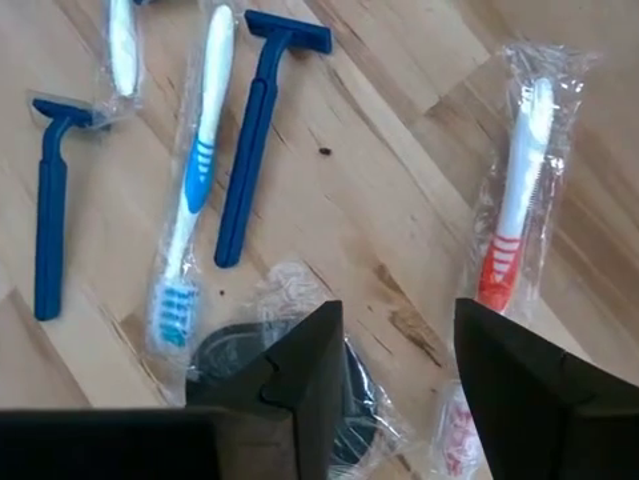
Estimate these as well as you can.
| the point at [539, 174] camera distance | 16.4 centimetres. |
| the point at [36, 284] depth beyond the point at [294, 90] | 4.9 centimetres. |
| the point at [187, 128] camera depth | 21.8 centimetres. |
